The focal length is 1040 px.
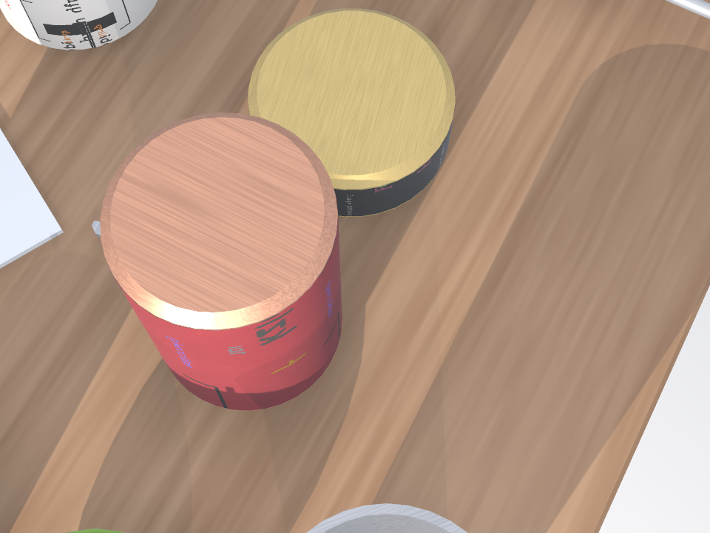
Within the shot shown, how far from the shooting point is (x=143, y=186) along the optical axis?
0.324m

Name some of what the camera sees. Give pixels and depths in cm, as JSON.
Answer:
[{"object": "can", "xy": [360, 103], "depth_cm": 42.1}]

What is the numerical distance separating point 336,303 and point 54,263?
0.134m

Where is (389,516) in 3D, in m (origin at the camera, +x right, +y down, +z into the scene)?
(0.010, 0.074, 0.308)

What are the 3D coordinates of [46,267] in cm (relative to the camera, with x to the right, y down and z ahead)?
(-12.8, 0.0, 43.3)

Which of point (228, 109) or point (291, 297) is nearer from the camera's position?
point (291, 297)

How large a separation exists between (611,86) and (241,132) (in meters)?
0.204

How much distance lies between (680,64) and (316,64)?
0.167 metres

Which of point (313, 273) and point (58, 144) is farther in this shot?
point (58, 144)

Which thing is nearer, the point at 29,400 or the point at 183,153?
the point at 183,153

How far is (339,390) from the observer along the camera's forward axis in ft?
1.357

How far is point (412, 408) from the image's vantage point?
411 mm

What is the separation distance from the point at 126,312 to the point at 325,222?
5.45 inches

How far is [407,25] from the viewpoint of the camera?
0.436 metres

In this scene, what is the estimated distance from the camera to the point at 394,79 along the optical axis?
16.74 inches

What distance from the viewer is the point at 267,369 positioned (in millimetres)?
359

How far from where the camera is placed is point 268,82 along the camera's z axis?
0.425m

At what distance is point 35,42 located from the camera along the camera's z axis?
1.528 ft
